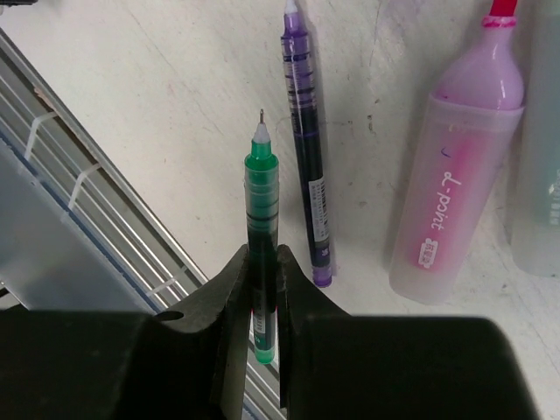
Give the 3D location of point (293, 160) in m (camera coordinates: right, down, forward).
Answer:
(0.006, -0.023, 0.144)

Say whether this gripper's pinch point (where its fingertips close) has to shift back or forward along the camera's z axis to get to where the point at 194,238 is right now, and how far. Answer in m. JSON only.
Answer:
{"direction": "forward", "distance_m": 0.065}

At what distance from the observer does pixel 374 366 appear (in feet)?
0.102

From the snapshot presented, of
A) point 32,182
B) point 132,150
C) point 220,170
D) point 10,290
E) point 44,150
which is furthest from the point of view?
point 10,290

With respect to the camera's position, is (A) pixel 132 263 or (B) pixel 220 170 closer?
(B) pixel 220 170

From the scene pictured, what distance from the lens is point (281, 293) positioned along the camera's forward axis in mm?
92

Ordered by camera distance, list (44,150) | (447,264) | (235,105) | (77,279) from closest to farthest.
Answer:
(447,264) → (235,105) → (44,150) → (77,279)

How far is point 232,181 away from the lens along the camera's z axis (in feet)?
0.556

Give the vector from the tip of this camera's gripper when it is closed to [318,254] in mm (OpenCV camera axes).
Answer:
(24, 1, 5)

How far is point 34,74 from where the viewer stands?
8.99 inches

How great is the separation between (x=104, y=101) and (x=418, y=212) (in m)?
0.171

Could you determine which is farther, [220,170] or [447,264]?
[220,170]

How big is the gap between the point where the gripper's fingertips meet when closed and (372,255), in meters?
0.047

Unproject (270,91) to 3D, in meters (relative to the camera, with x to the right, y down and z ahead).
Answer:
(-0.004, -0.048, 0.132)

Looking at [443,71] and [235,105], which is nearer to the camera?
[443,71]

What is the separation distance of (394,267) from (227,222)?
0.302ft

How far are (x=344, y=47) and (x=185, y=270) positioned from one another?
0.209 m

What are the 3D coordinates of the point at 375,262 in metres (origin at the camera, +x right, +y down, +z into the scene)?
(0.042, 0.021, 0.152)

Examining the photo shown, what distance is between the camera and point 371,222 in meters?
0.141

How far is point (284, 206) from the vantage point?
0.160 metres

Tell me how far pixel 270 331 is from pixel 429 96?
0.107 metres

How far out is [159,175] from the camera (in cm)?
19.7

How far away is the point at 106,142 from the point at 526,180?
0.688ft

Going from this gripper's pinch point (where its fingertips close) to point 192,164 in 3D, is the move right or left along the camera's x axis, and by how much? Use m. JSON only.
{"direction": "left", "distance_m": 0.039}

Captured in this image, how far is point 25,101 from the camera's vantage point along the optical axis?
0.245 m

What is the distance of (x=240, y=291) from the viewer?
95 mm

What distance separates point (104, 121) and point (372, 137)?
0.510 feet
